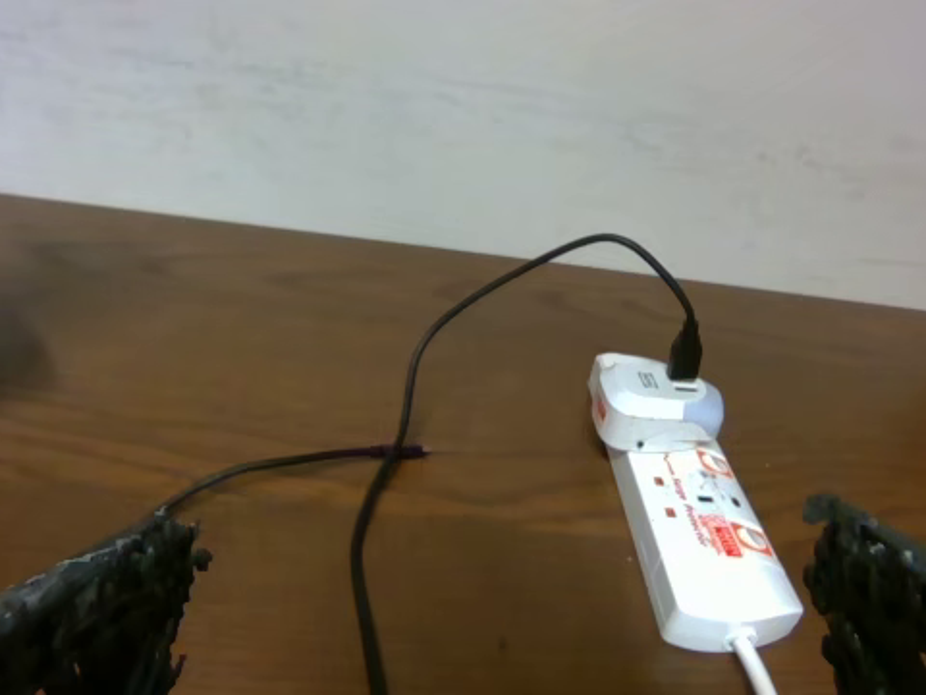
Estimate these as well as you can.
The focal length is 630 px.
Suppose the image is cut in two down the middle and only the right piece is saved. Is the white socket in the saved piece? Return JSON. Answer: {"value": "yes"}
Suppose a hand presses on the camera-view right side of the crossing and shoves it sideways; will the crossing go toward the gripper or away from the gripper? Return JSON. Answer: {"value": "away from the gripper"}
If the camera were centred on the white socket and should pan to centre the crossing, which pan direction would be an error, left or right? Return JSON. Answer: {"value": "right"}
